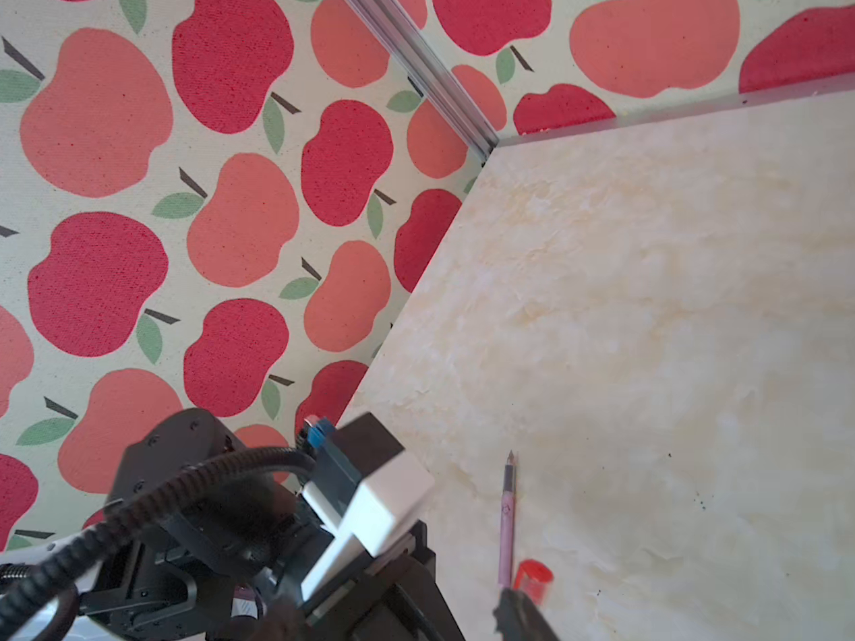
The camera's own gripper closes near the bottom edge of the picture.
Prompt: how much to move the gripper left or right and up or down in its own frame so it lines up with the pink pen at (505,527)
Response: right 10.8cm, down 24.9cm

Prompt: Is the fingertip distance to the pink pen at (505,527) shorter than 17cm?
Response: no

